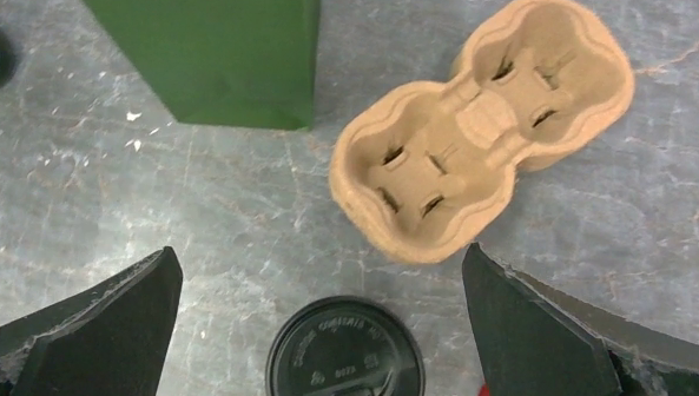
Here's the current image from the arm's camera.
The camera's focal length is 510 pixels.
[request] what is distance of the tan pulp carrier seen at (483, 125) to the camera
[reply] 13.1 in
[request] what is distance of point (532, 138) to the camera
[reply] 14.4 in
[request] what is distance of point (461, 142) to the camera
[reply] 13.5 in
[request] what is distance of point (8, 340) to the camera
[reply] 3.1 in
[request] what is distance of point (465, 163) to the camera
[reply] 13.9 in
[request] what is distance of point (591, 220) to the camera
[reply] 16.2 in
